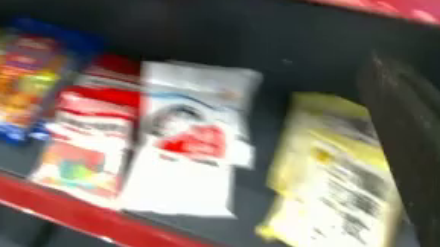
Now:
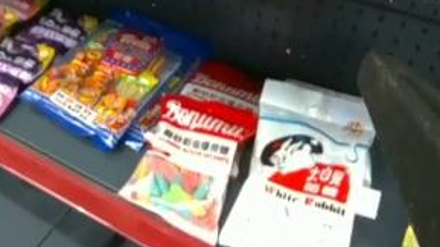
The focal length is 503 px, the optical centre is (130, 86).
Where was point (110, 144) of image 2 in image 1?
[19, 138]
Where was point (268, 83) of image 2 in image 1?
[150, 65]
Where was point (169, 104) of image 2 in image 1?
[65, 95]
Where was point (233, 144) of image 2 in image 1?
[126, 122]
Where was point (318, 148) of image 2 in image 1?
[197, 115]
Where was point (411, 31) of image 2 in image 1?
[260, 6]
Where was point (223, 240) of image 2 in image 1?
[125, 205]
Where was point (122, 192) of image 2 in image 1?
[30, 178]
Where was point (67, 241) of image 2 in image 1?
out of view
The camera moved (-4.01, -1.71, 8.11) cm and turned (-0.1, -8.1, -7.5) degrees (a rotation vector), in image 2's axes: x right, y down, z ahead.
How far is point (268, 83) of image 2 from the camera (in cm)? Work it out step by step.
In image 1: (150, 65)
Lens distortion: small
Corrected for the turn = (150, 65) rotated by (0.1, 8.1, 7.5) degrees = (225, 71)
Shift in x = 225 − 268 = -43 px
Pixels from centre = 225 − 130 = 95 px
Depth = (focal length × move right − pixels from centre × move ahead) ÷ shift = (503 × (-4.01) − 95 × 8.11) ÷ (-43) = (-2017.03 − 770.45) ÷ (-43) = -2787.48 ÷ (-43) = 64.8 cm
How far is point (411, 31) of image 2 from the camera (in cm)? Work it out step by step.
In image 1: (260, 6)
Lens distortion: small
Corrected for the turn = (260, 6) rotated by (0.1, 8.1, 7.5) degrees = (349, 24)
Shift in x = 349 − 411 = -62 px
Pixels from centre = 349 − 130 = 219 px
Depth = (focal length × move right − pixels from centre × move ahead) ÷ shift = (503 × (-4.01) − 219 × 8.11) ÷ (-62) = (-2017.03 − 1776.09) ÷ (-62) = -3793.12 ÷ (-62) = 61.2 cm
